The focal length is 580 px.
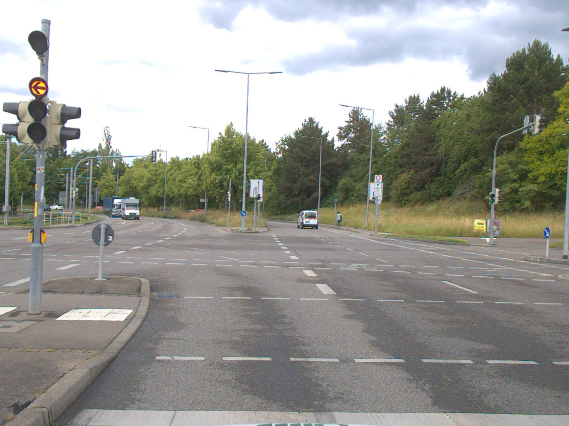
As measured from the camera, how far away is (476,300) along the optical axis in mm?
10279

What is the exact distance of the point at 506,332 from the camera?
24.8 feet

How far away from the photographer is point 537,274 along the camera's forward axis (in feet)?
50.2

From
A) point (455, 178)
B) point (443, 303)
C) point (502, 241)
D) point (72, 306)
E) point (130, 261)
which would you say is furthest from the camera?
point (455, 178)

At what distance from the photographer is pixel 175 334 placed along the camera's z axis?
23.4ft

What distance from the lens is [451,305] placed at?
9608 millimetres

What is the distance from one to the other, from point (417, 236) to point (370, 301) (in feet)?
90.9

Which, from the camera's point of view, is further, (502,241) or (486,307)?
(502,241)

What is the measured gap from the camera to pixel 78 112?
7826 millimetres

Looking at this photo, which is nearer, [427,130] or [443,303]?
[443,303]

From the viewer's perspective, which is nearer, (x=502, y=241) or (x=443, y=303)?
(x=443, y=303)

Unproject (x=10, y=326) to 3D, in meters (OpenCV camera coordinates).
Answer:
(-3.45, 1.37, 7.22)

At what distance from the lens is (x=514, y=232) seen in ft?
125

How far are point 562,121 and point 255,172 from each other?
29650 mm

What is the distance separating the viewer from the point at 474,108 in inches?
2507

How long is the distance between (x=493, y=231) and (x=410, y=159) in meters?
39.3

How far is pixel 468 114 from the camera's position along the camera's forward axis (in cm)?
5967

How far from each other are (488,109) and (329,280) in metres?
49.1

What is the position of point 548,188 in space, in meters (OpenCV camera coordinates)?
(21.86, -1.98, 48.21)

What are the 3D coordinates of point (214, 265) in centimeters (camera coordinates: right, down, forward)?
(-195, 139, 1600)

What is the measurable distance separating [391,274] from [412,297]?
4069 mm

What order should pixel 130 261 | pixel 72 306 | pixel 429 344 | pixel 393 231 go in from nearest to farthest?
pixel 429 344, pixel 72 306, pixel 130 261, pixel 393 231

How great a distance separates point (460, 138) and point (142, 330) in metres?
59.0
